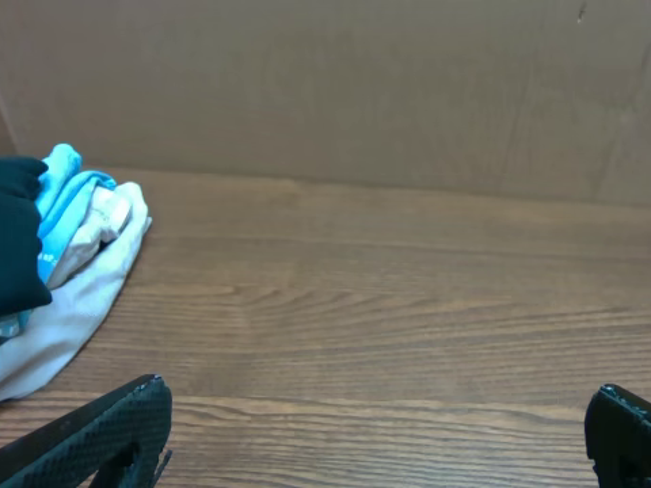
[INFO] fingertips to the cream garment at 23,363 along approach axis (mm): 137
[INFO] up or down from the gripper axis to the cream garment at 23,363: down
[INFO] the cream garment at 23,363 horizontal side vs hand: left
